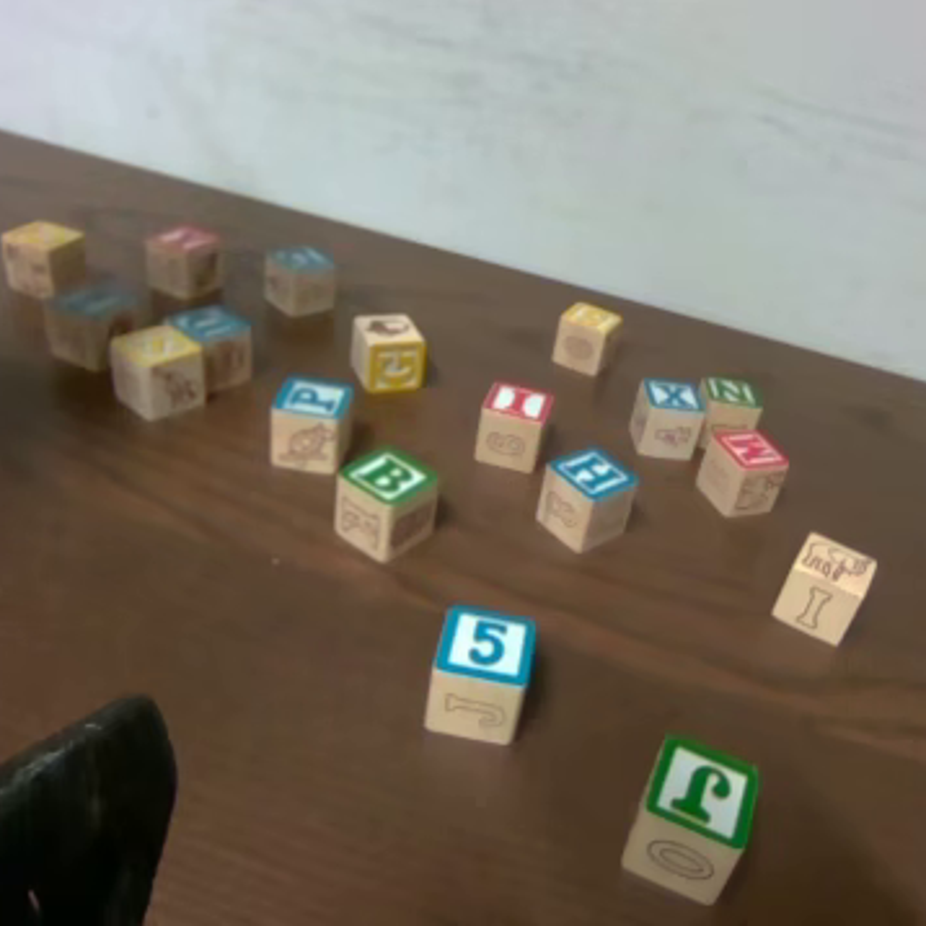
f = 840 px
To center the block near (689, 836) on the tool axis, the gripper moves 0.032 meters to the right and 0.124 meters down.
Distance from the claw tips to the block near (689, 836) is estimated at 0.162 meters.
